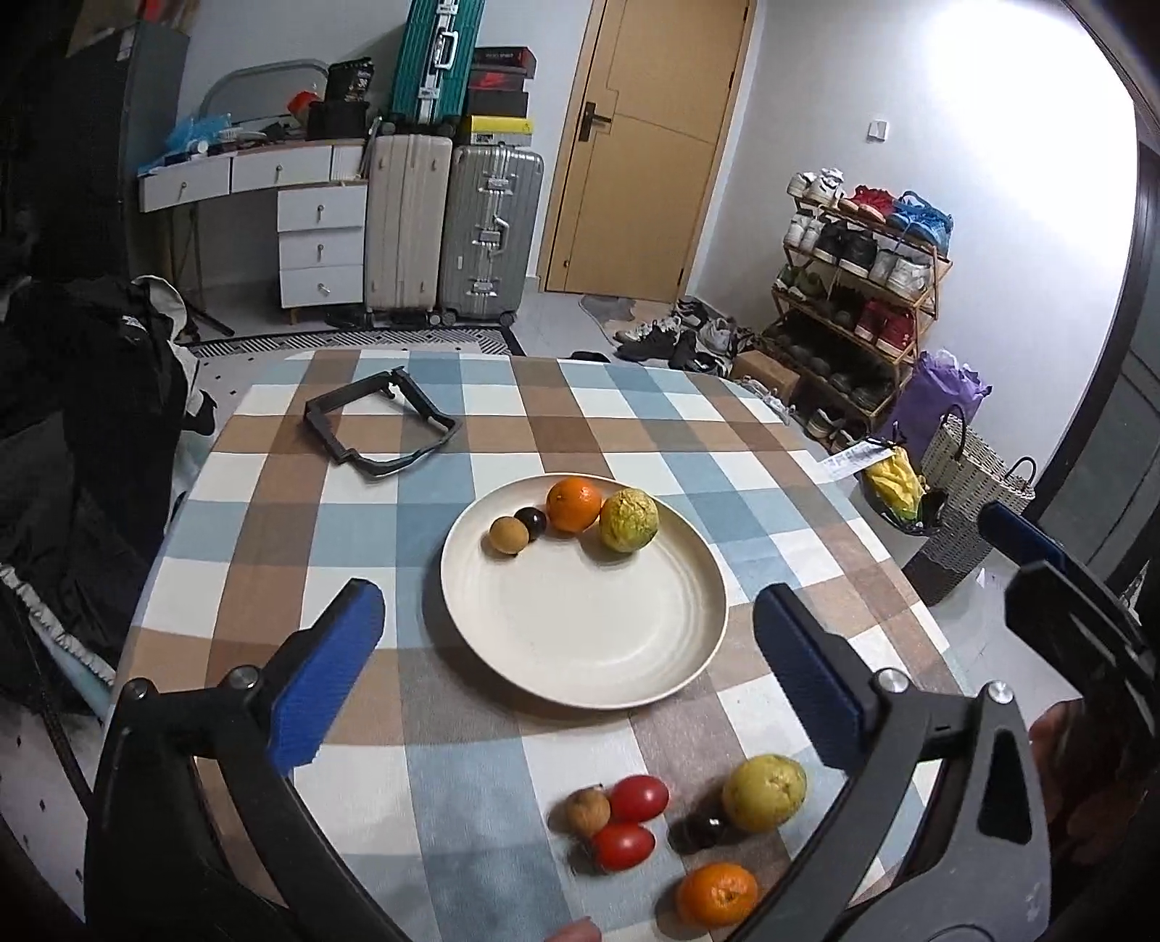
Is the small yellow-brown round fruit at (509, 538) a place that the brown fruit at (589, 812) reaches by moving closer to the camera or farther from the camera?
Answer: farther
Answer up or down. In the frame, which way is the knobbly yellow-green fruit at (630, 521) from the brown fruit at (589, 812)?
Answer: up
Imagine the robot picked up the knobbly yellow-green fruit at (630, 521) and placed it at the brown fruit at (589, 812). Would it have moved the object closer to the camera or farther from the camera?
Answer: closer
